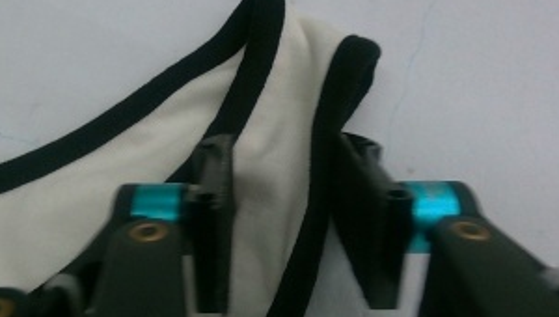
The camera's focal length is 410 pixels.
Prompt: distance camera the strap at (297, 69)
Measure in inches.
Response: 5.0 inches

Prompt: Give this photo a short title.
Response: Gripper over a trimmed garment

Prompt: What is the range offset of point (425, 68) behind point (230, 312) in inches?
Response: 1.2 inches

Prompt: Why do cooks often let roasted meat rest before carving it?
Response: Resting helps the meat hold on to more of its juices when it is cut.

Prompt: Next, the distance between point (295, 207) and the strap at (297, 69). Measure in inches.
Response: 1.8 inches

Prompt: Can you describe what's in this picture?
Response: A two-fingered gripper with dark jaws and teal bands is positioned over a cream-coloured piece of clothing with black edging, lying on a pale surface.

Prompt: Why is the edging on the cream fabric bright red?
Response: The edging on the cream fabric is actually black, not red.

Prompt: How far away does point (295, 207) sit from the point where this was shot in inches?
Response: 4.3 inches

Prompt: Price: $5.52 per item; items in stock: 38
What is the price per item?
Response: The price is $5.52 per item.

